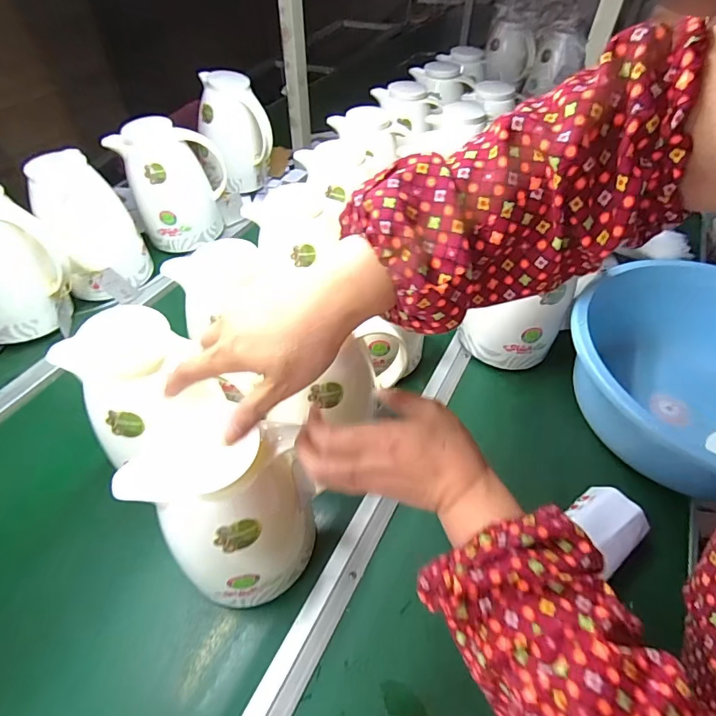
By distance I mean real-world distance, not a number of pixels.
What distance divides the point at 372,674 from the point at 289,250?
513 mm

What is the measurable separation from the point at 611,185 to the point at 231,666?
52.4 centimetres

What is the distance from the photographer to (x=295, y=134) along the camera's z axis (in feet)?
3.707

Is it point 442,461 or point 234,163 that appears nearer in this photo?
point 442,461

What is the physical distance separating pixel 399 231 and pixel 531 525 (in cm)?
20.0

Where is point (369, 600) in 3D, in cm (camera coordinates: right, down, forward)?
(1.2, 26.2, 46.8)

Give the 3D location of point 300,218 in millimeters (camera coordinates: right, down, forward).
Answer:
(-82, -200, 623)

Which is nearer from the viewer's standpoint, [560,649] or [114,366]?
[560,649]

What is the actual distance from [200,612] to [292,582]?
102 mm

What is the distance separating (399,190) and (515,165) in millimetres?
69

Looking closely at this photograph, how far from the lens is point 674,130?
227 millimetres

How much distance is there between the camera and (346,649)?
1.444ft

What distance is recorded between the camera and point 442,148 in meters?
0.829

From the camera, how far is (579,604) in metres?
0.260

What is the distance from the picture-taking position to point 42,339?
0.705 metres

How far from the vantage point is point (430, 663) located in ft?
1.398

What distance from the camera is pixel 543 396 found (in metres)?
0.650

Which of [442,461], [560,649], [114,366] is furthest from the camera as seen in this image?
[114,366]

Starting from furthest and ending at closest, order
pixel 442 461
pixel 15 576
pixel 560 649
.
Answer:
pixel 15 576
pixel 442 461
pixel 560 649

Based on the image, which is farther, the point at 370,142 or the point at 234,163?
the point at 234,163

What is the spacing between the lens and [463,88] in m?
1.089

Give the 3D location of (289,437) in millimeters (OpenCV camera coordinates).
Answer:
(-61, 71, 386)

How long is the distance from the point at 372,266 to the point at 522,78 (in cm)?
164.5
